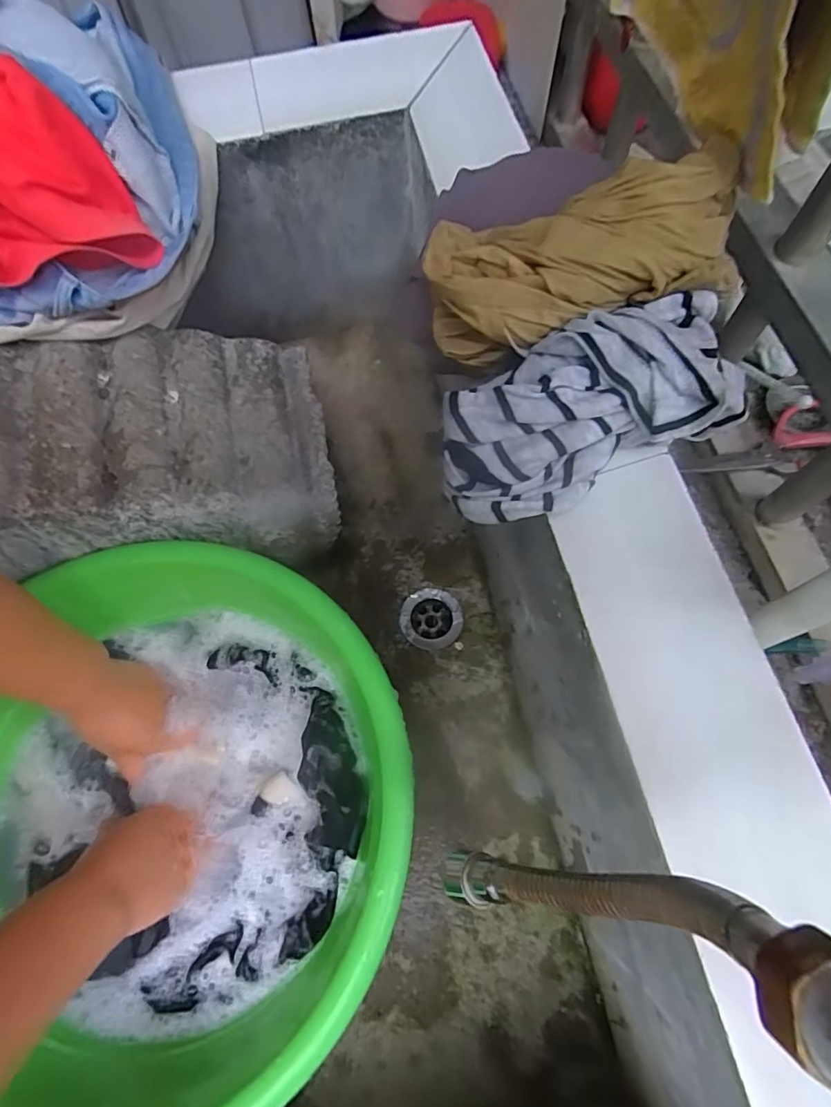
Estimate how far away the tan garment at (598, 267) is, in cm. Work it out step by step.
Edge pixels: (432, 301), (734, 210)
True span ≈ 17.3 cm
Span in the image = sqrt((734 - 432)^2 + (301 - 210)^2) = 315 px
Focal length ≈ 530 px
Distance = focal length * true span / span in the image = 530 * 17.3 / 315 = 29.1 cm
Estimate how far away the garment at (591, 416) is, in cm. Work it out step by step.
Edge pixels: (444, 476), (718, 341)
True span ≈ 16.6 cm
Span in the image = sqrt((718 - 444)^2 + (476 - 341)^2) = 305 px
Distance = focal length * true span / span in the image = 530 * 16.6 / 305 = 28.8 cm
